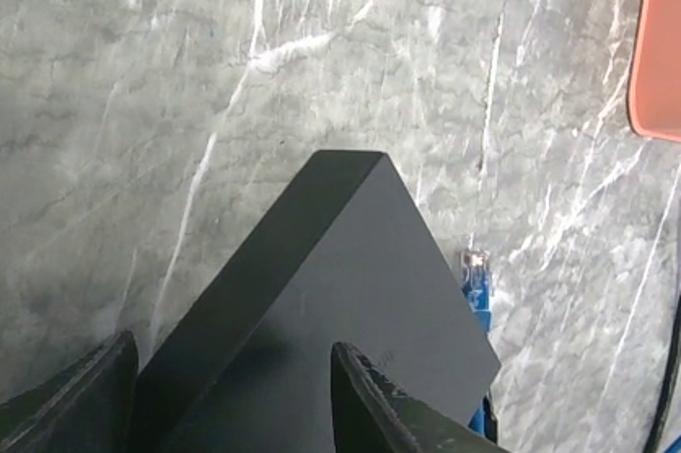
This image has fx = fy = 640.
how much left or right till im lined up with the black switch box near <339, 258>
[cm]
It's 2.6 cm to the right.
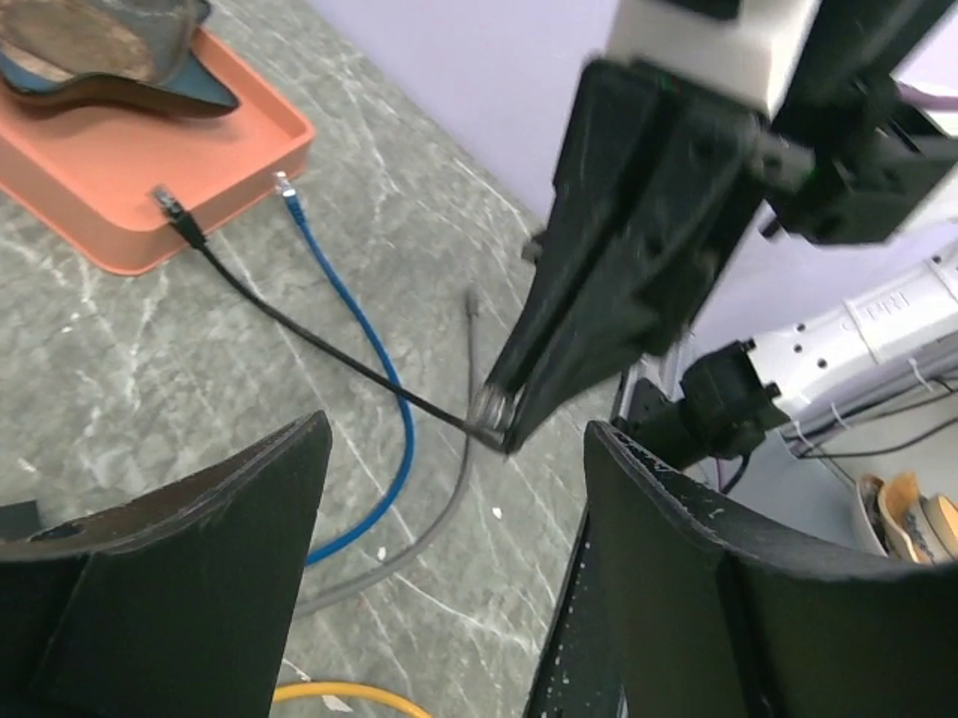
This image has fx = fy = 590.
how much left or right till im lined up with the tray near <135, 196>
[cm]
It's 22.8 cm to the left.
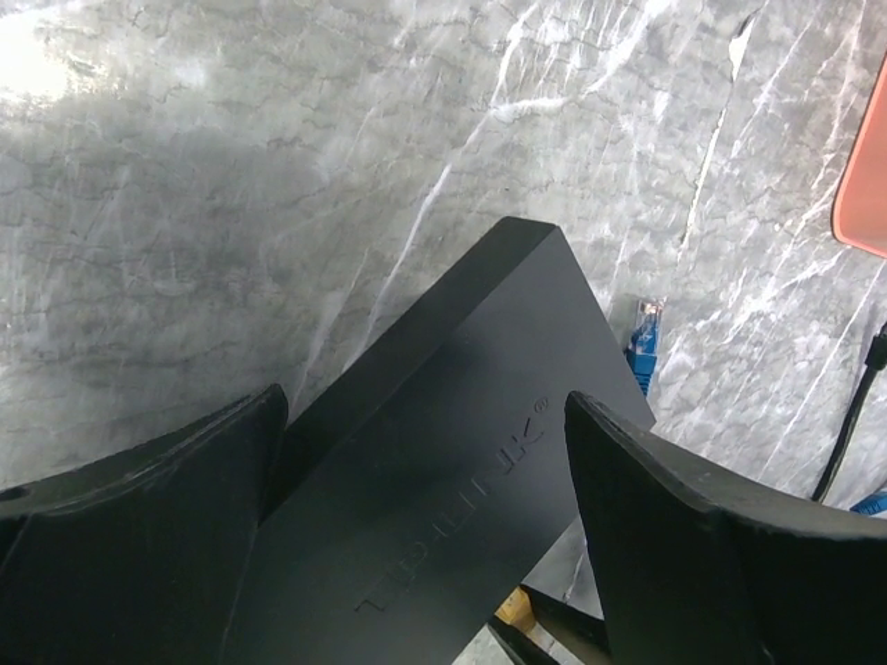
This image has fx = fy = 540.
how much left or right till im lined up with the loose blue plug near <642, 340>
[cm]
It's 8.6 cm to the right.
